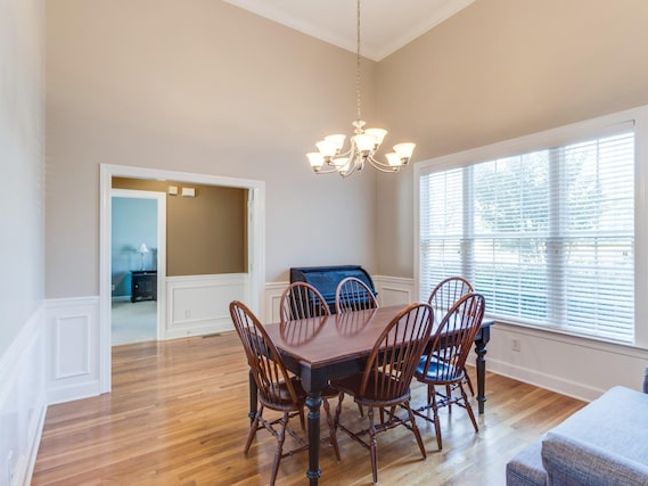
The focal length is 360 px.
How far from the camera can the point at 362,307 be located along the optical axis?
165 inches

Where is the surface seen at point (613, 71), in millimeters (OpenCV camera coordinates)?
(2353, -1398, 2863)

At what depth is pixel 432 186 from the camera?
14.4 ft

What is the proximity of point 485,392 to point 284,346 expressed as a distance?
2.18 m

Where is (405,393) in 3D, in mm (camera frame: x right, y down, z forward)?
(491, 900, 2124)

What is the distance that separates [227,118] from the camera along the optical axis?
4012 mm

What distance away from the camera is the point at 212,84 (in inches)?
154

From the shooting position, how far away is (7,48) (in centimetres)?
165

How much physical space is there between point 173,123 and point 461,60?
323 cm

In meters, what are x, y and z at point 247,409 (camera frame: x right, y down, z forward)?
(-0.62, 1.35, 2.90)

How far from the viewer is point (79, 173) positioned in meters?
3.20

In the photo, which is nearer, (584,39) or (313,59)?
(584,39)

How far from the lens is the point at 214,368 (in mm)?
3838

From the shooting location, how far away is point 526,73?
3429mm

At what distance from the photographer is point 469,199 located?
156 inches

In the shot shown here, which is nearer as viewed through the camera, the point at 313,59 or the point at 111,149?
the point at 111,149

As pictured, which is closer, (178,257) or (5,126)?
(5,126)

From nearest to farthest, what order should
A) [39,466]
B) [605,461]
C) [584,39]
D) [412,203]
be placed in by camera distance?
[605,461] → [39,466] → [584,39] → [412,203]

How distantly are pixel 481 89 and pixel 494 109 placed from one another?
30 cm

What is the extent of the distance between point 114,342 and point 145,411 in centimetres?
242

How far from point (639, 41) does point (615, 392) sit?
264 cm

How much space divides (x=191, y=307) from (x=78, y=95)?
306cm

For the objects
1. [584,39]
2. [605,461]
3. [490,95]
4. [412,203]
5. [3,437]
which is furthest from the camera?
[412,203]
